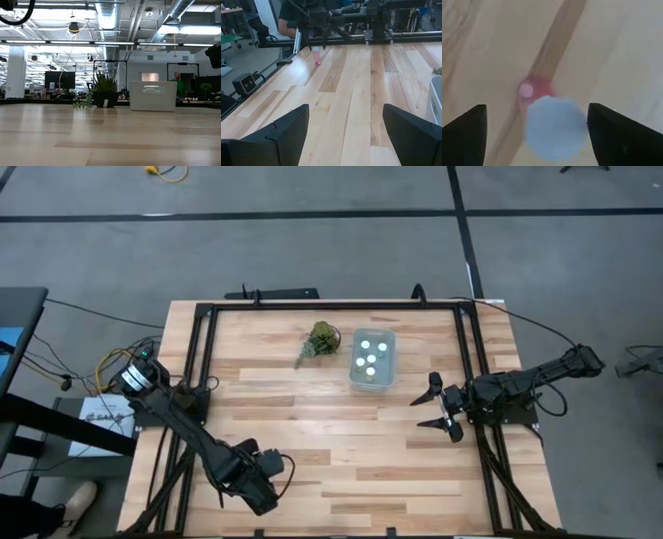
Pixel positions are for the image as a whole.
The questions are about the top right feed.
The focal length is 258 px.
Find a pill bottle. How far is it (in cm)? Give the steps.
Location: (554, 123)
Edge pixels: (524, 123), (581, 112)
Size in the image = √((581 - 524)² + (123 - 112)²) = 58 px
Real size ≈ 2.5 cm
Depth = focal length × real size / size in the image = 258 × 2.5 / 58 = 11.1 cm
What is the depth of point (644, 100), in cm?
18.4
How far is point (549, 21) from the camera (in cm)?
16.6
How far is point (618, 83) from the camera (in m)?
0.18
